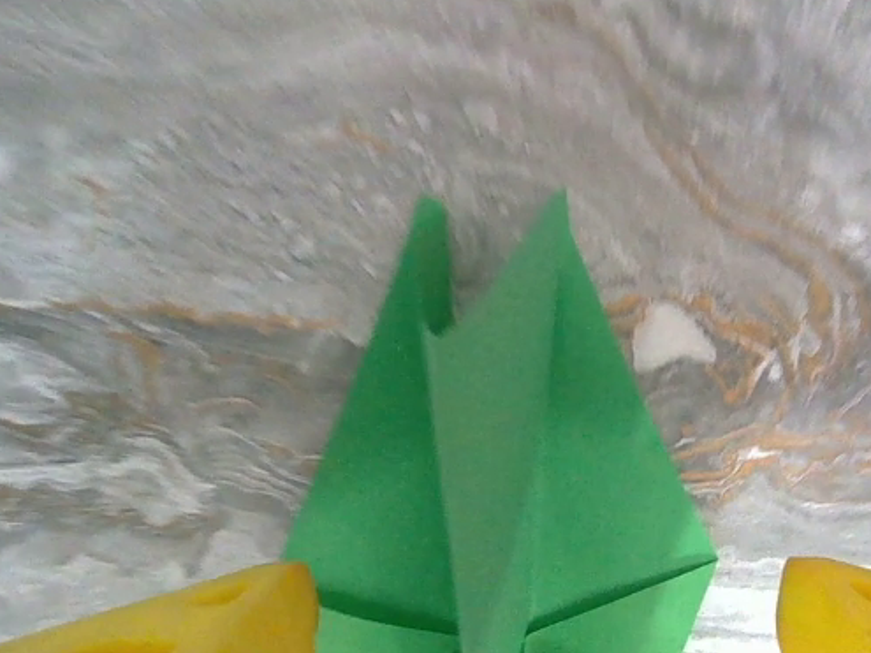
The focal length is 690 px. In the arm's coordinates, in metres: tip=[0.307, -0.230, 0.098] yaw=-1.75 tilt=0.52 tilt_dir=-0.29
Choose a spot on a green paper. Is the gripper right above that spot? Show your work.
Green paper: at (523, 498)
Spot straight below the gripper: (526, 513)
Gap right in the picture ≈ -0.001 m
Gap up in the picture ≈ 0.004 m
Picture right, in the arm's axes = (cos(yaw), sin(yaw)) = (cos(-1.75), sin(-1.75)) = (-0.178, -0.984)
Picture up, in the arm's axes = (-sin(yaw), cos(yaw)) = (0.984, -0.178)
Move = gap right × picture right + gap up × picture up = -0.001 × (-0.178, -0.984) + 0.004 × (0.984, -0.178) = (0.004, 0.000) m
New position = tip + move = (0.307, -0.230) + (0.004, 0.000) = (0.311, -0.230) m
Length of the move = √(0.004² + 0.000²) = 0.004 m
Lined up (within 0.02 m)? 0.004 < 0.02, so yes
